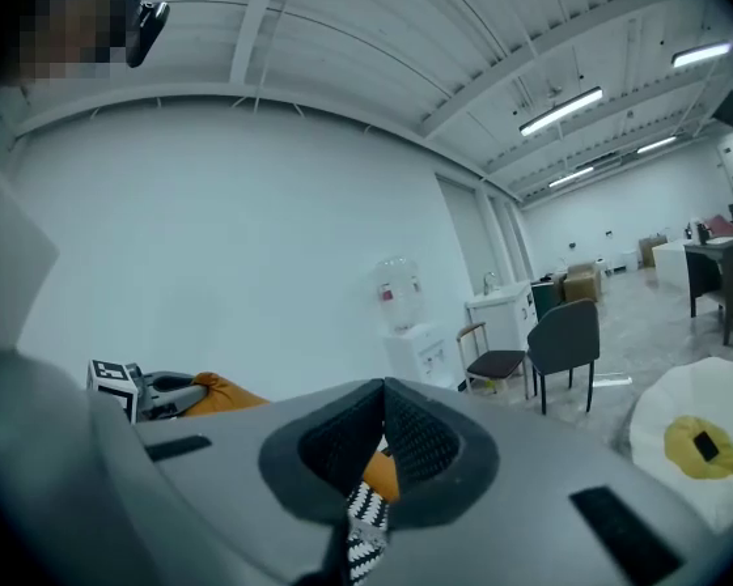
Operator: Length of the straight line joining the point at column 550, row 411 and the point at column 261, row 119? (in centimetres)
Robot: 290.7 cm.
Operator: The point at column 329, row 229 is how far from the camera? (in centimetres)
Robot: 123.1 cm.
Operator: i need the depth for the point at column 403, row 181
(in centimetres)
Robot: 173.6 cm.
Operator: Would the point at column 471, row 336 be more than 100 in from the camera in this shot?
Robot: Nope.
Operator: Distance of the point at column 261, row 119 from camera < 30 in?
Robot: Nope.
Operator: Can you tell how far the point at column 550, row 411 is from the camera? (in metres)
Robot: 0.909 m.
